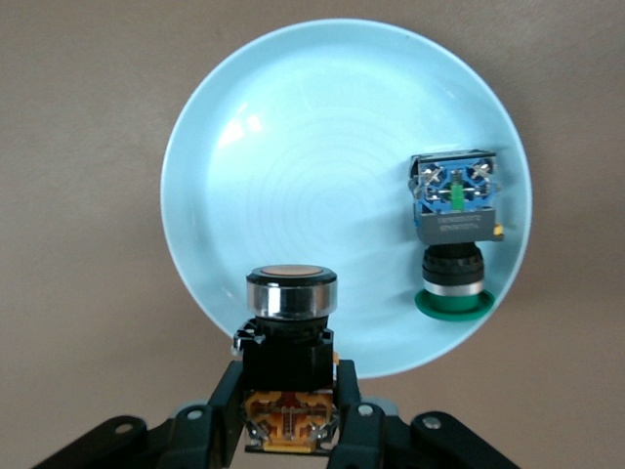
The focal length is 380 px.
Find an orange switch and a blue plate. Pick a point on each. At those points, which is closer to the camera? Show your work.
Orange switch: at (289, 391), depth ≈ 13.8 cm
Blue plate: at (293, 146), depth ≈ 19.7 cm
Comparison: 13.8 < 19.7
Closer: orange switch
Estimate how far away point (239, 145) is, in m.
0.20
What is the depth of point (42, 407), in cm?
30.1
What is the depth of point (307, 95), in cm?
18.7
